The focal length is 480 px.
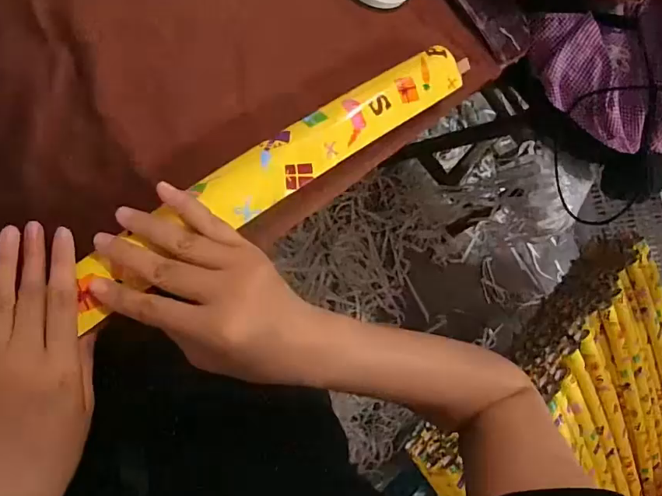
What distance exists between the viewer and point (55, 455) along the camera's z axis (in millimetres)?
213

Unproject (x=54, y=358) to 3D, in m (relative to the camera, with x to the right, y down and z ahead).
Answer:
(-0.146, 0.059, 0.220)

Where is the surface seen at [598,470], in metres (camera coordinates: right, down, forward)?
(0.480, 0.376, 0.674)

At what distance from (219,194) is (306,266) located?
2.750ft

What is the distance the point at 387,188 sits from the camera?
4.019 feet

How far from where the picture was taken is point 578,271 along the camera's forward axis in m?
0.89

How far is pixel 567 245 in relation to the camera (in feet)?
5.03

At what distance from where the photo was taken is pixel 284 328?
0.26 m

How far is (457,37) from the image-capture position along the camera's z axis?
0.40 metres

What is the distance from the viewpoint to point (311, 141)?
0.31 m

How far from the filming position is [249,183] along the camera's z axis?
291mm

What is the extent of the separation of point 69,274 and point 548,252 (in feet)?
5.07

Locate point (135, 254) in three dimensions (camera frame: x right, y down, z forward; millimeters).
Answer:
(-108, 3, 249)

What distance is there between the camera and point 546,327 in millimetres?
805
